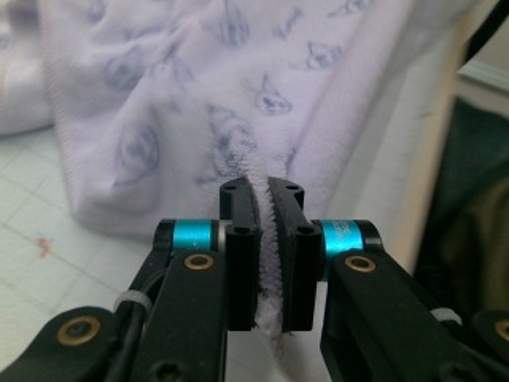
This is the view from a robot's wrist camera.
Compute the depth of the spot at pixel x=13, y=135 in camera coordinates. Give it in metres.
0.179 m
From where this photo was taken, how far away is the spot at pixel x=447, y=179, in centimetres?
32.4 cm
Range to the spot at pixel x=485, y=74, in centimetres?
115.3 cm
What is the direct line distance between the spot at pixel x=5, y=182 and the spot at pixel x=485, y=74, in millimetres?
1357 mm
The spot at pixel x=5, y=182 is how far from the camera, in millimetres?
165 mm
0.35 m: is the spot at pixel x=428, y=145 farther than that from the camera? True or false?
False
